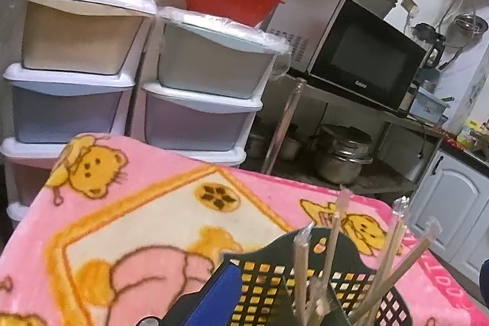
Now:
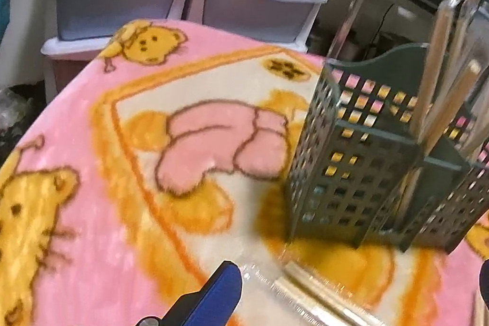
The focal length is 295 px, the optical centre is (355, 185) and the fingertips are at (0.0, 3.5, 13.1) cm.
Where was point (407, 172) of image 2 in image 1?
out of view
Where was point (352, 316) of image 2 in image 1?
out of view
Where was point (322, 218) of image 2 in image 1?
out of view
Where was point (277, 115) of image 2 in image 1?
[204, 259]
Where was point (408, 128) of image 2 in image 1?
[296, 313]
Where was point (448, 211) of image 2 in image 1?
out of view
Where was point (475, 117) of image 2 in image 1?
[375, 271]
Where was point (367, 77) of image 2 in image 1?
[262, 262]
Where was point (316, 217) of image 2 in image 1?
out of view
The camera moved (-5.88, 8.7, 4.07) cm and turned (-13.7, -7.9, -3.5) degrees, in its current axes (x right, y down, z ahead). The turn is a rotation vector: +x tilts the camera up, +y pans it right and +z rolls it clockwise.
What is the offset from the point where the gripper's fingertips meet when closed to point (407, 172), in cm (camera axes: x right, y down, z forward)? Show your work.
Same point in image 1: out of view, so can't triangulate
Estimated depth ≈ 19.9 cm
Right of the camera = (x − centre x) × depth ÷ focal length = (407 − 355) × 19.9 ÷ 295 = 3.5 cm
Down from the camera = (y − centre y) × depth ÷ focal length = (172 − 185) × 19.9 ÷ 295 = -0.9 cm
From the fingertips = (right, down, depth) − fingertips = (3.5, -0.9, 19.9) − (0.0, 3.5, 13.1) = (3.5, -4.4, 6.8) cm
Would closing now pinch that exact spot? no
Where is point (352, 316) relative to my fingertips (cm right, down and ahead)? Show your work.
Same point in image 1: out of view, so can't triangulate
Estimated depth ≈ 19.0 cm
Right of the camera ≈ -0.3 cm
Down from the camera ≈ 9.0 cm
From the fingertips = (right, down, depth) − fingertips = (-0.3, 9.0, 19.0) − (0.0, 3.5, 13.1) = (-0.3, 5.5, 5.9) cm
Would closing now pinch that exact spot? no
